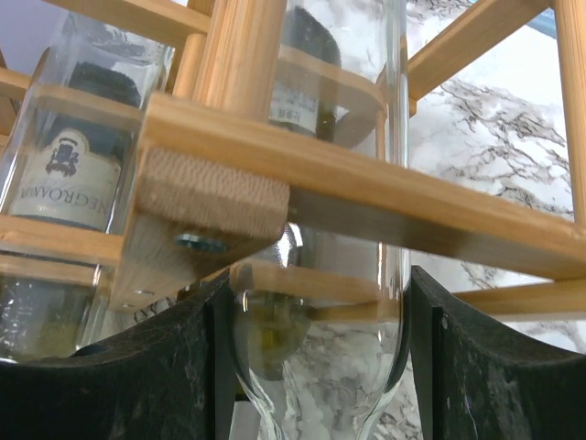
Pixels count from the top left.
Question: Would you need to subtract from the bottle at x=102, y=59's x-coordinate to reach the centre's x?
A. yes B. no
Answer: B

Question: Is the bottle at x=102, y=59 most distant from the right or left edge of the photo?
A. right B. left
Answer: A

